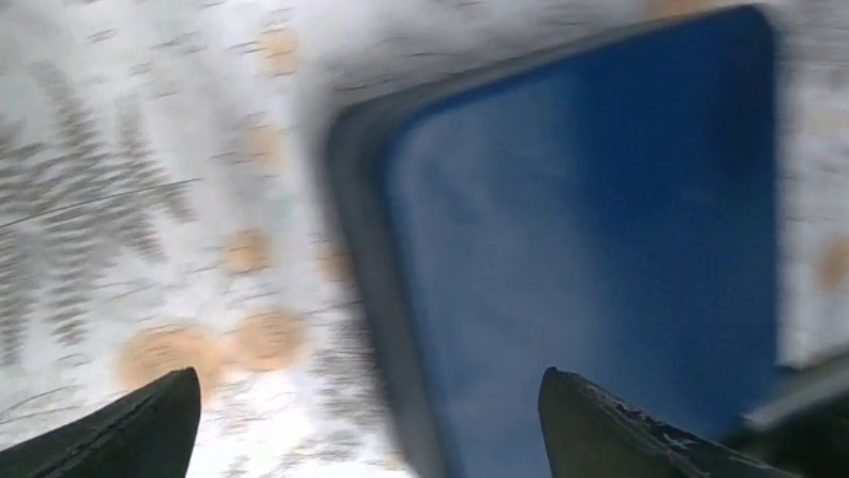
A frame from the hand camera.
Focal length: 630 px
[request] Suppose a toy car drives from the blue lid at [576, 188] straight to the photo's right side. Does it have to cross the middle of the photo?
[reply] no
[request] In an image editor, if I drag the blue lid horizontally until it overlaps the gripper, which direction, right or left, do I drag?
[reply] left
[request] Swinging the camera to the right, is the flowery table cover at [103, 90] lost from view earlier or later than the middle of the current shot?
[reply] earlier
